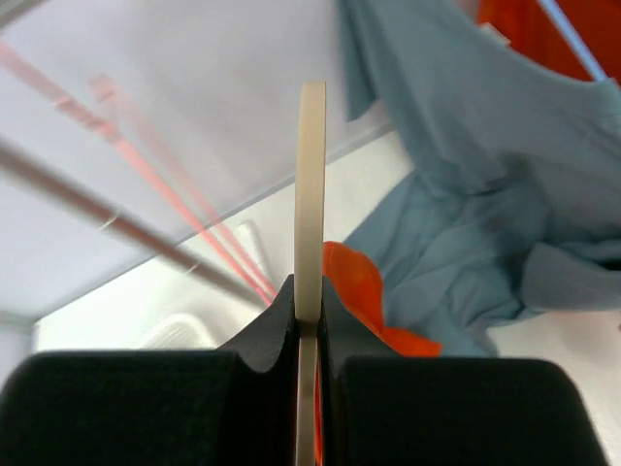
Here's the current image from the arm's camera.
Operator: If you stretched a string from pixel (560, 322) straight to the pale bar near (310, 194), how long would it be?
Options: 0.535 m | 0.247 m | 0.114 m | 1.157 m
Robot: 0.535 m
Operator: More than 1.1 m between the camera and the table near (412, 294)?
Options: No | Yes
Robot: No
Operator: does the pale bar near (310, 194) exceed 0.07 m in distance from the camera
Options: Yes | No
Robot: Yes
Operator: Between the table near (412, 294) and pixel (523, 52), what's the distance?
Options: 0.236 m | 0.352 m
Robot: 0.352 m
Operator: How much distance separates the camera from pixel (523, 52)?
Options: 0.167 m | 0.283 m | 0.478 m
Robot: 0.478 m
